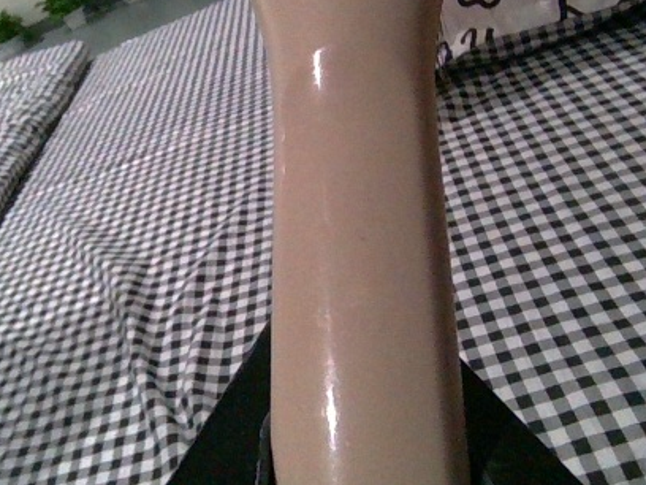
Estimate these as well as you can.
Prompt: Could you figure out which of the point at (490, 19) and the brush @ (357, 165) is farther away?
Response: the point at (490, 19)

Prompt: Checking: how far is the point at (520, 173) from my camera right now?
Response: approximately 628mm

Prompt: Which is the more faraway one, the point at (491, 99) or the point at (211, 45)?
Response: the point at (211, 45)

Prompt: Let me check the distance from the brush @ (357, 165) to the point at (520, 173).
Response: approximately 582mm

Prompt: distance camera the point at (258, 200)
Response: approximately 774mm

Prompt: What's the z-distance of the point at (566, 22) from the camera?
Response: approximately 733mm

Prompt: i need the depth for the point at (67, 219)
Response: approximately 929mm

